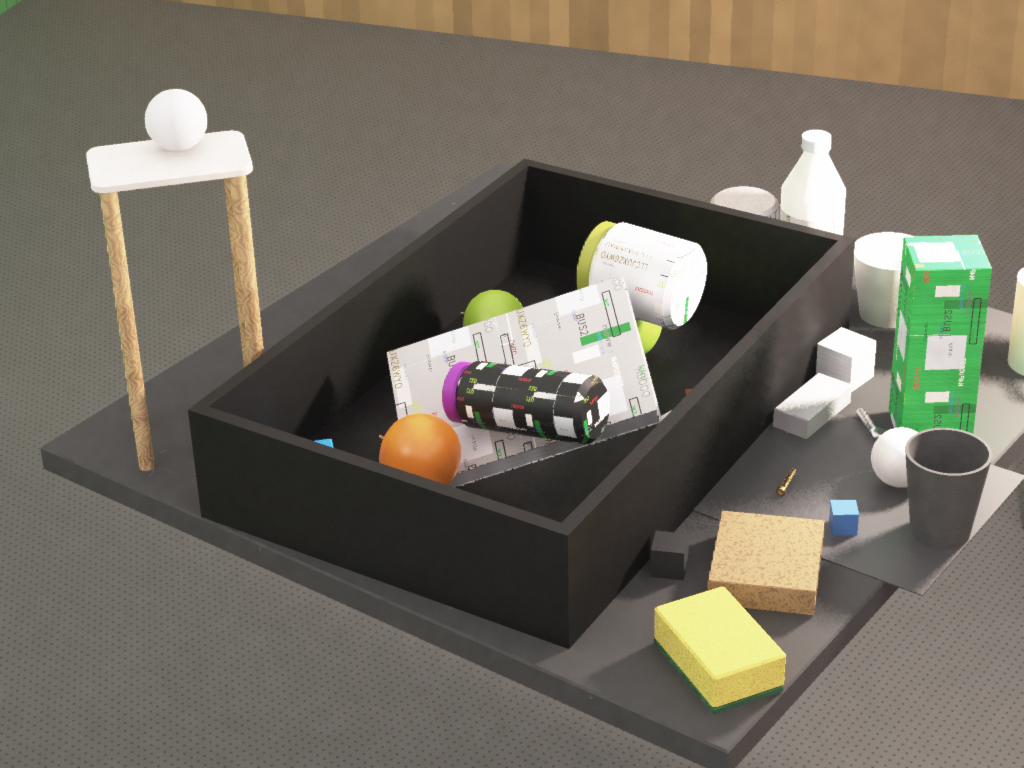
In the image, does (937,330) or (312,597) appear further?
(312,597)

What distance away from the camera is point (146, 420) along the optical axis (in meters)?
1.995

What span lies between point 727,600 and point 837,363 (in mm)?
428

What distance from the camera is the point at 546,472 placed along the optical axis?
1.997 meters

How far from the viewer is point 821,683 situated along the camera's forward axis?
305.0 cm

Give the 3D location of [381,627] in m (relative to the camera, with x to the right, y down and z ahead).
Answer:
(-0.201, 0.375, 3.187)

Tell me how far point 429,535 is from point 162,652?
1.452 metres

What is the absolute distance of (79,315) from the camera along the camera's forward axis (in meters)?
4.037

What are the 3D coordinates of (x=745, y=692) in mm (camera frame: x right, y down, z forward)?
(192, 253, 1699)

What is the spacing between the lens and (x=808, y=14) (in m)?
4.868

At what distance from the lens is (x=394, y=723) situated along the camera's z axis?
2.997 metres

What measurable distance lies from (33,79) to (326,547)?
3425 mm

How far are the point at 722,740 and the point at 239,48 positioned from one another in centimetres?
377.2

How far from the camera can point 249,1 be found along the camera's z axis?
537.3 cm

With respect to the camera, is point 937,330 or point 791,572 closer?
point 791,572

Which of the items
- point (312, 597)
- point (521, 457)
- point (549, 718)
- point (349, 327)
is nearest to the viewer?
point (521, 457)

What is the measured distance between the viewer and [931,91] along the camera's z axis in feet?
15.900
